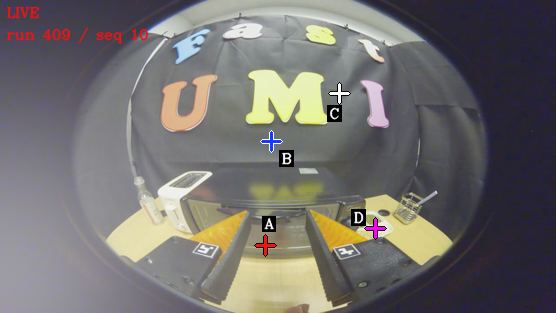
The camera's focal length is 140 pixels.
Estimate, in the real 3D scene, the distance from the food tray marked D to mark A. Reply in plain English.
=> The estimated distance from mark A to the food tray marked D is 34.4 centimetres.
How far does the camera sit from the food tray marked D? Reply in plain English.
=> Relative to the camera, the food tray marked D sits at a depth of 30.8 centimetres.
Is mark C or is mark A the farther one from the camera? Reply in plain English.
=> Of mark C and mark A, the one sitting further away is mark C.
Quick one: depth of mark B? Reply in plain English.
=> Looking through the camera, mark B is about 54.8 centimetres away.
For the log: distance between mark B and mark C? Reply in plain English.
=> A straight line from mark B to mark C would be 41.0 centimetres long.
